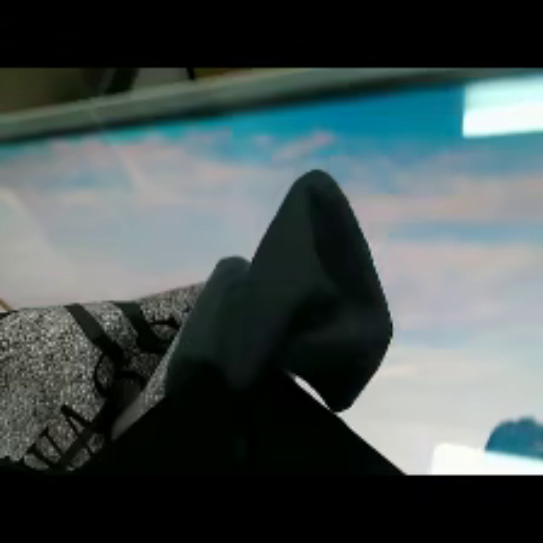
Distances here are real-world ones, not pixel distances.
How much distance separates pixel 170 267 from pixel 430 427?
1.225 feet

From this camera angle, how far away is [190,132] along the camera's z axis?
783 millimetres

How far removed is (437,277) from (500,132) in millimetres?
168

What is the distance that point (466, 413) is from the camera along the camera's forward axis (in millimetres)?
558

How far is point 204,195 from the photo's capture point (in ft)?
2.461

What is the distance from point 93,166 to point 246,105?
0.265 m

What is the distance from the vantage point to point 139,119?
82.5cm

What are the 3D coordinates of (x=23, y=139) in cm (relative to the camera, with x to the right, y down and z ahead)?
(-35.3, -26.9, 92.5)

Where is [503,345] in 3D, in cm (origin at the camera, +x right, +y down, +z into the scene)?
(26.7, 4.4, 55.7)

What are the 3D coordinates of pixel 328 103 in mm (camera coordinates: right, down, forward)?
(114, -245, 687)

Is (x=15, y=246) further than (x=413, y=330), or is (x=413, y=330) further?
(x=15, y=246)

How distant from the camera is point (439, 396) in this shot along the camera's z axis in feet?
1.879

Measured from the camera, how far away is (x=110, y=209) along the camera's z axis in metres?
0.820

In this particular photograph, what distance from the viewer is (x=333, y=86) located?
2.247 feet

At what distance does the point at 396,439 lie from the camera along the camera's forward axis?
22.61 inches

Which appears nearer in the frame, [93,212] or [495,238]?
[495,238]

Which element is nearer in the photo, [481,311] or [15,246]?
[481,311]

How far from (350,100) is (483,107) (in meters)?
0.151

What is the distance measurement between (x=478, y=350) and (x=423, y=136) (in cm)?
24.6

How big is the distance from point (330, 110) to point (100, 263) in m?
0.378

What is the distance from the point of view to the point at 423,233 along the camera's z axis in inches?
23.76
